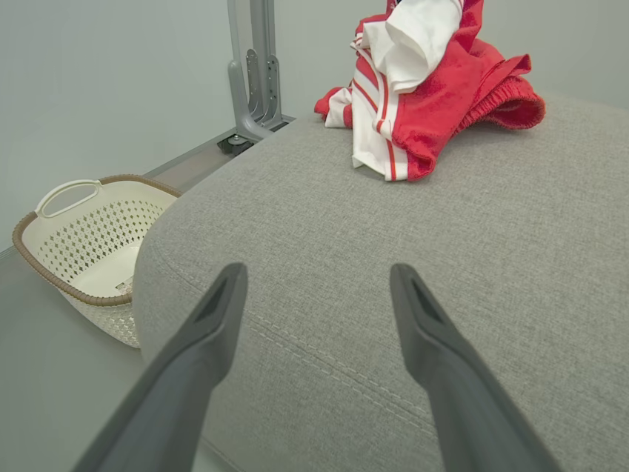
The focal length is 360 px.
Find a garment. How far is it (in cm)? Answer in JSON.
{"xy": [460, 87], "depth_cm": 28.2}
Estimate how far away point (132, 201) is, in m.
0.681
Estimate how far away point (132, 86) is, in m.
0.701
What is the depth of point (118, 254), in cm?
69.9
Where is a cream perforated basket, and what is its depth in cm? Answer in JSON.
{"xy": [78, 241], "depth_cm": 64.1}
